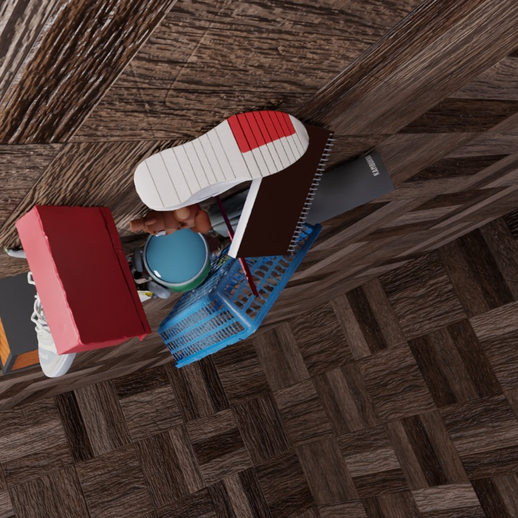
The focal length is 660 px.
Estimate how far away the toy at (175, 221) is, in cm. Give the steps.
Edge pixels: (129, 222), (209, 219)
Actual span across the line of sight ≈ 13.3 cm
Apparent span = √((209 - 129)² + (222 - 219)²) = 80 px
Distance = focal length × actual span / apparent span = 660 × 13.3 / 80 = 109.7 cm
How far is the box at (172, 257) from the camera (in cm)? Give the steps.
Edge pixels: (132, 264), (220, 249)
Actual span across the line of sight ≈ 17.5 cm
Apparent span = √((220 - 132)² + (264 - 249)²) = 89 px
Distance = focal length × actual span / apparent span = 660 × 17.5 / 89 = 129.8 cm
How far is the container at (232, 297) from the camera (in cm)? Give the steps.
Edge pixels: (170, 353), (321, 228)
Actual span across the line of sight ≈ 37.0 cm
Apparent span = √((321 - 170)² + (353 - 228)²) = 196 px
Distance = focal length × actual span / apparent span = 660 × 37.0 / 196 = 124.6 cm
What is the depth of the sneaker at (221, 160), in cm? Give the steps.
Edge pixels: (135, 190), (304, 125)
Actual span across the line of sight ≈ 25.0 cm
Apparent span = √((304 - 135)² + (190 - 125)²) = 181 px
Distance = focal length × actual span / apparent span = 660 × 25.0 / 181 = 91.2 cm
